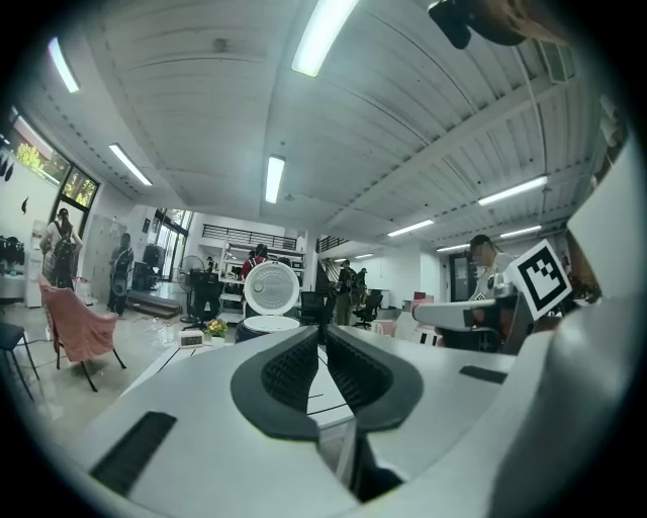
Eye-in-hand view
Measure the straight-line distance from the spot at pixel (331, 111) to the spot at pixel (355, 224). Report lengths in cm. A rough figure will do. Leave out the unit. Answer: 325
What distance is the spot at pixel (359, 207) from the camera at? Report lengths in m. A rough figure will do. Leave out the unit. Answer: 3.26
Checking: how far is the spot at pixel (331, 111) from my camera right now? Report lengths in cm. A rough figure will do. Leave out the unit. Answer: 130
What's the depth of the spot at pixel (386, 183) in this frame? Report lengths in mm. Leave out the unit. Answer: 2382
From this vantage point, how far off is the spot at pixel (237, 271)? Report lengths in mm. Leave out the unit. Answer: 3314
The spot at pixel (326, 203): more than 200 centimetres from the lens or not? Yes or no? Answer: yes
